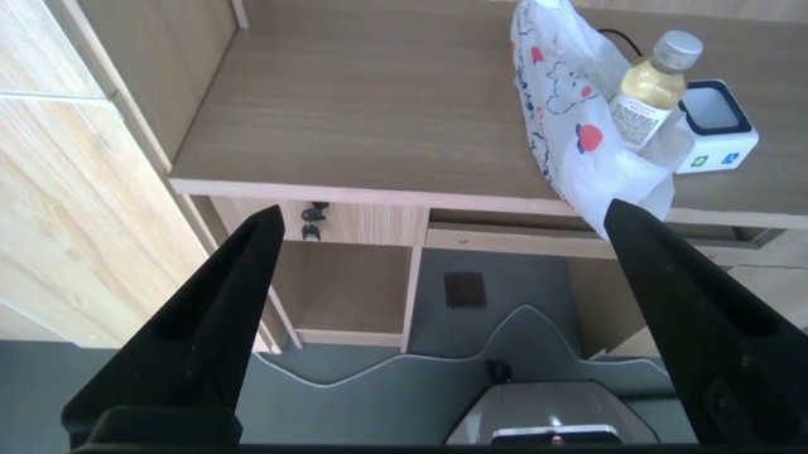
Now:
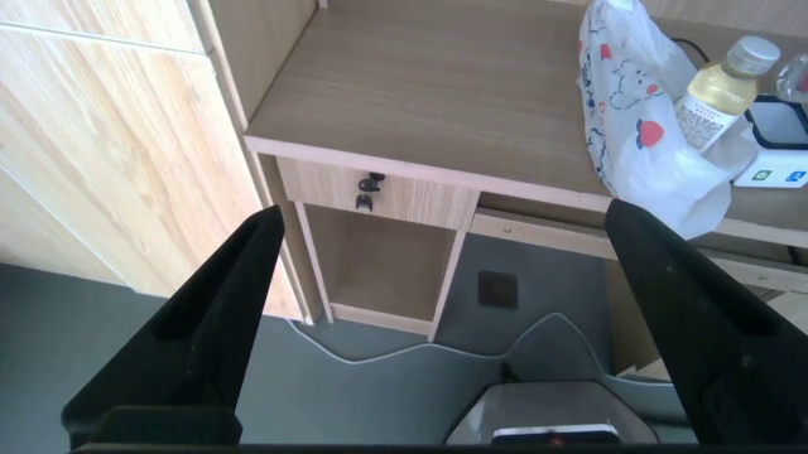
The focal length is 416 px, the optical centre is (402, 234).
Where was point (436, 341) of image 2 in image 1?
[409, 351]
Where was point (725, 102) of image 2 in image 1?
[657, 97]
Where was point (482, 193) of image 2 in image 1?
[432, 210]
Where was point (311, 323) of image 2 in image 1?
[278, 352]
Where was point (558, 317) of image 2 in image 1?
[527, 309]
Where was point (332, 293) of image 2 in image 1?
[296, 319]
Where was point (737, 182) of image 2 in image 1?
[678, 170]
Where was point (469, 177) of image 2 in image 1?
[415, 195]
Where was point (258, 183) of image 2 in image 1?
[195, 225]
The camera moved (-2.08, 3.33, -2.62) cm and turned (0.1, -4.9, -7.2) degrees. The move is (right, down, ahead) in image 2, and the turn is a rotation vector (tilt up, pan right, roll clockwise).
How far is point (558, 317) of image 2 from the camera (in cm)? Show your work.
Same point in image 1: (527, 309)
Lens distortion: small
Without the rotation = (527, 309) rotated by (-0.1, 4.9, 7.2) degrees = (556, 330)
Shift in y = 330 - 317 = 13 px
Pixels from centre = 330 - 234 = 96 px
Depth = (focal length × move down - pixels from centre × move ahead) / shift = (416 × 3.33 - 96 × (-2.62)) / 13 = (1385.28 - (-251.52)) / 13 = 1636.8 / 13 = 125.9 cm
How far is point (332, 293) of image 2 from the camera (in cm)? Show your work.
Same point in image 1: (296, 319)
Lens distortion: small
Without the rotation = (296, 319) rotated by (-0.1, 4.9, 7.2) degrees = (323, 307)
Shift in y = 307 - 293 = 14 px
Pixels from centre = 307 - 234 = 73 px
Depth = (focal length × move down - pixels from centre × move ahead) / shift = (416 × 3.33 - 73 × (-2.62)) / 14 = (1385.28 - (-191.26)) / 14 = 1576.54 / 14 = 112.6 cm
